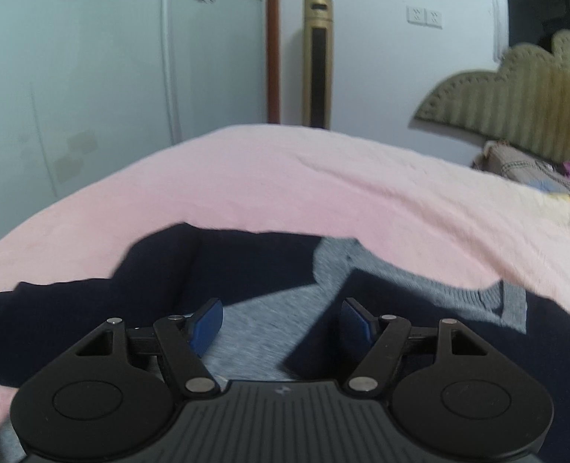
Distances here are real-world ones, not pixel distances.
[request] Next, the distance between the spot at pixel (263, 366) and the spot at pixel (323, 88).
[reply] 116.4 cm
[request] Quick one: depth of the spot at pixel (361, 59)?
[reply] 110.1 cm
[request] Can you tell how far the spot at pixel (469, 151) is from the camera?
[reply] 109.5 cm
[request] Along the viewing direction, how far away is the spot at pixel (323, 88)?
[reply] 107.2 cm
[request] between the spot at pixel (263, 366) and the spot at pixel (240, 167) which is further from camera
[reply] the spot at pixel (240, 167)
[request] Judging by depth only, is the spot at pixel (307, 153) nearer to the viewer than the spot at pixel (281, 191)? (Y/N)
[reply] N
